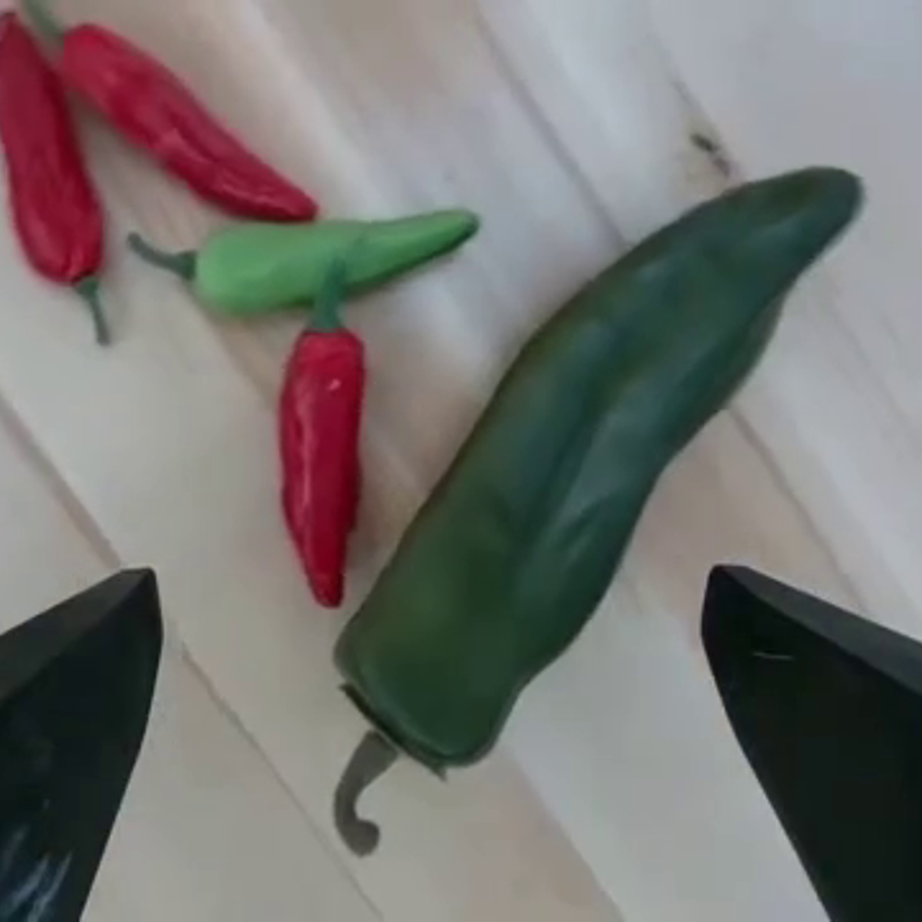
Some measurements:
The red chilli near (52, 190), as compared with the large dark green pepper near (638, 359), is found further to the left in the image.
The vertical direction in the picture that takes the large dark green pepper to the red chilli is up.
